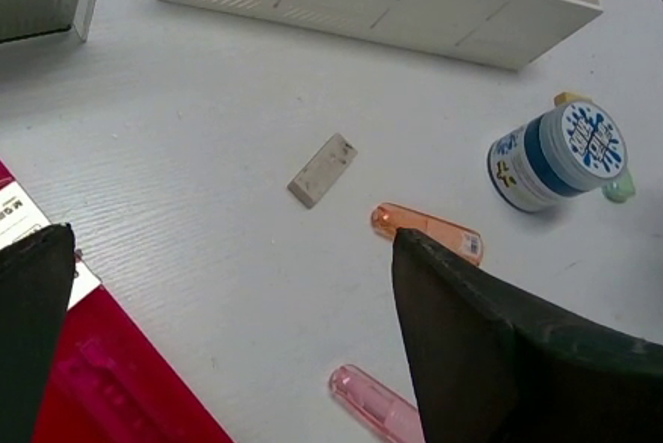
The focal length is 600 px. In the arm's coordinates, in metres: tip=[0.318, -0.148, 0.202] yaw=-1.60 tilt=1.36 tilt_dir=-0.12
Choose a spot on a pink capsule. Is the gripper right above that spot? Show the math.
Pink capsule: pixel (376, 410)
Spot straight below the gripper: (104, 350)
Gap right in the picture: about 0.159 m
Gap up in the picture: about -0.023 m
Picture right, in the arm's axes = (cos(yaw), sin(yaw)) = (cos(-1.60), sin(-1.60)) = (-0.029, -1.000)
Picture up, in the arm's axes = (-sin(yaw), cos(yaw)) = (1.000, -0.029)
Move = gap right * picture right + gap up * picture up = 0.159 * (-0.029, -1.000) + (-0.023) * (1.000, -0.029) = (-0.028, -0.158) m
New position = tip + move = (0.318, -0.148) + (-0.028, -0.158) = (0.290, -0.306) m
Distance to move = sqrt((-0.028)^2 + (-0.158)^2) = 0.160 m
Lined up (within 0.02 m)? 0.160 >= 0.02, so no
